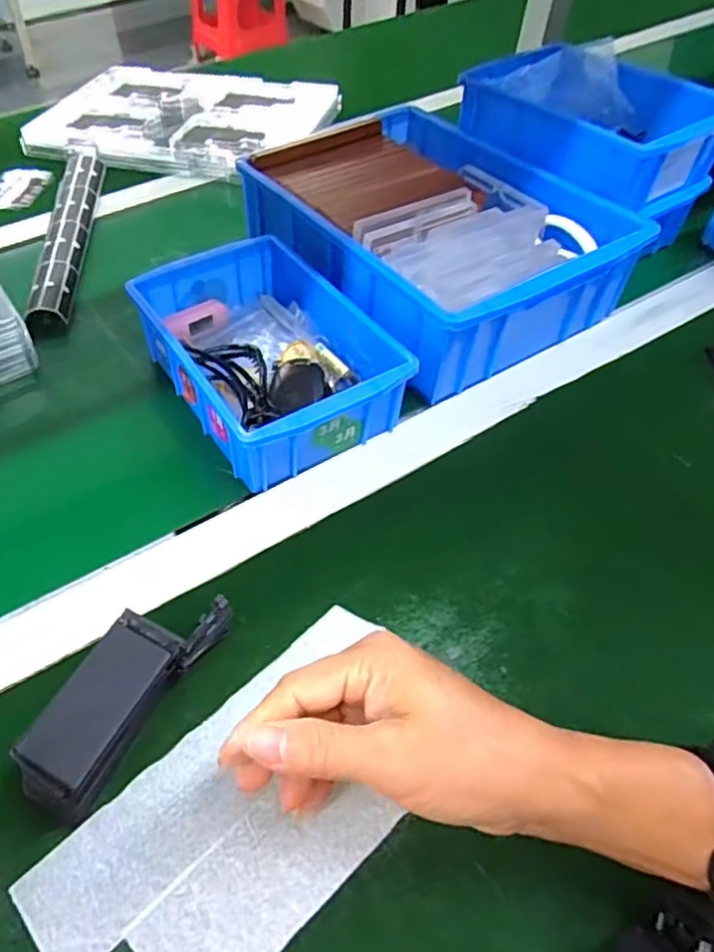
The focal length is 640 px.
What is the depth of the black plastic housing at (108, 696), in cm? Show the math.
Edges: (221, 594), (52, 817)
Physical span ≈ 14.2 cm
Span in pixels = √((221 - 52)² + (817 - 594)²) = 280 px
Depth = focal length × physical span / span in pixels = 640 × 14.2 / 280 = 32.5 cm
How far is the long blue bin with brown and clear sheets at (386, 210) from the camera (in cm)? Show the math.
Edges: (238, 167), (656, 234)
Physical span ≈ 36.1 cm
Span in pixels = √((656 - 238)² + (234 - 167)²) = 423 px
Depth = focal length × physical span / span in pixels = 640 × 36.1 / 423 = 54.6 cm
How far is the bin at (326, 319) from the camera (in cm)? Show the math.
Edges: (208, 250), (347, 450)
Physical span ≈ 18.2 cm
Span in pixels = √((347 - 208)² + (450 - 250)²) = 244 px
Depth = focal length × physical span / span in pixels = 640 × 18.2 / 244 = 47.7 cm
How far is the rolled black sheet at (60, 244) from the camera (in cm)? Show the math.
Edges: (89, 148), (42, 338)
Physical span ≈ 19.6 cm
Span in pixels = √((89 - 42)² + (338 - 148)²) = 196 px
Depth = focal length × physical span / span in pixels = 640 × 19.6 / 196 = 64.0 cm
